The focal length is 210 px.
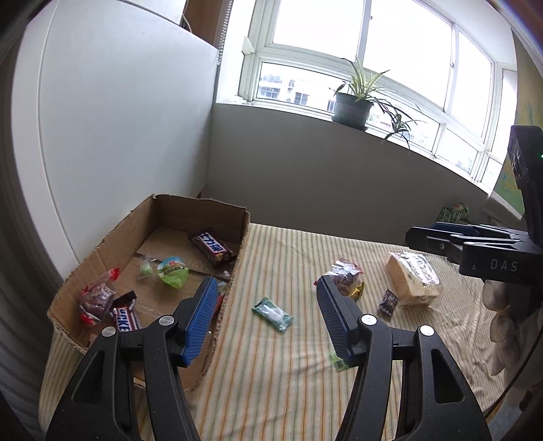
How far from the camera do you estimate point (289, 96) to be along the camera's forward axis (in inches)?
48.51

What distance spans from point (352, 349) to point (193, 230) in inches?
12.14

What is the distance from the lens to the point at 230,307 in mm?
235

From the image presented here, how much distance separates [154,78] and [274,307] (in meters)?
0.427

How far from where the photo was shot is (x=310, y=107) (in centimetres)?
126.6

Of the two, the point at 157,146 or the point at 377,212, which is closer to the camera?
the point at 157,146

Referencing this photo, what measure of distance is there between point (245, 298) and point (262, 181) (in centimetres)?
58.1

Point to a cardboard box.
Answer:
(235, 259)

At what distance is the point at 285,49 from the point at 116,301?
1.514 metres

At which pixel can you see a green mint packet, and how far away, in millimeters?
[273,314], 231 millimeters

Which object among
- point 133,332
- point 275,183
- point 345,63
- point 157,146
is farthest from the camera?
point 345,63

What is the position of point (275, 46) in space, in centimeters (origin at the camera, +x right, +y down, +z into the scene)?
(5.0, -116.6, 99.5)

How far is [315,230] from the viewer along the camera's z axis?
875mm

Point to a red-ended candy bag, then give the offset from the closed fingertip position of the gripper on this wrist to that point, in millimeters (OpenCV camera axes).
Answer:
[97,299], offset (-177, 42, 23)

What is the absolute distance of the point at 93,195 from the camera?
0.698ft

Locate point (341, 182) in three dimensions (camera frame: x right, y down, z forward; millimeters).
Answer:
(280, -164, 751)

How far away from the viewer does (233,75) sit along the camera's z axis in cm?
71.3

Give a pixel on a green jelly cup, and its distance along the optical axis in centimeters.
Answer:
(173, 271), 23.4 centimeters

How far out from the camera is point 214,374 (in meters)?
0.161

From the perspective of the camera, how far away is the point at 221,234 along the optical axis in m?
0.326

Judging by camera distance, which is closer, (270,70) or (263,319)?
(263,319)
